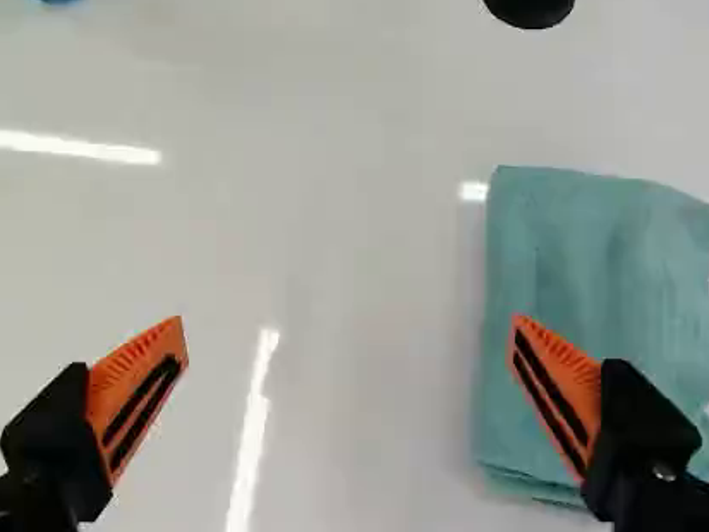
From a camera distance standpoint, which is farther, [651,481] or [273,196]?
[273,196]

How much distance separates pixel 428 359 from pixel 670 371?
15.3 cm

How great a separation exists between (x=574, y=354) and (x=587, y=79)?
0.322 metres

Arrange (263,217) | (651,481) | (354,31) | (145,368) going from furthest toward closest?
(354,31)
(263,217)
(145,368)
(651,481)

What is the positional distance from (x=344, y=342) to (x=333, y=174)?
0.138 metres

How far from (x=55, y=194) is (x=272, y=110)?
19.7cm

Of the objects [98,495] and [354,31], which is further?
[354,31]

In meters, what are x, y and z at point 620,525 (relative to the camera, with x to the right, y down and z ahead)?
(0.061, 0.060, 0.100)

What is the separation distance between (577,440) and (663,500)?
1.17 inches

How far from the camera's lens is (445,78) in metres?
0.360

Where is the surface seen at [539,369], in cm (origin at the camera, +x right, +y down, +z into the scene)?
(6.8, 3.8, 15.7)

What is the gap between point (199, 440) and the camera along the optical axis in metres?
0.300

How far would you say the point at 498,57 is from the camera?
0.365m

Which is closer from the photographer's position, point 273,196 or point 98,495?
point 98,495

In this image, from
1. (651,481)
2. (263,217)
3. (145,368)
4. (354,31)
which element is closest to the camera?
(651,481)

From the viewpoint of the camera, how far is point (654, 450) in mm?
108

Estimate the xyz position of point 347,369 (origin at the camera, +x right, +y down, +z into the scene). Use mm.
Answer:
(-6, 76, 311)

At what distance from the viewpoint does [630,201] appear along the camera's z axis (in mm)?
312

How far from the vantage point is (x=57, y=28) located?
36.3cm

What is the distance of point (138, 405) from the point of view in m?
0.144

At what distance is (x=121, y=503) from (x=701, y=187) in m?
0.512

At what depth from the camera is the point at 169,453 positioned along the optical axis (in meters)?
0.298

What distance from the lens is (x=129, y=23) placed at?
1.201 feet
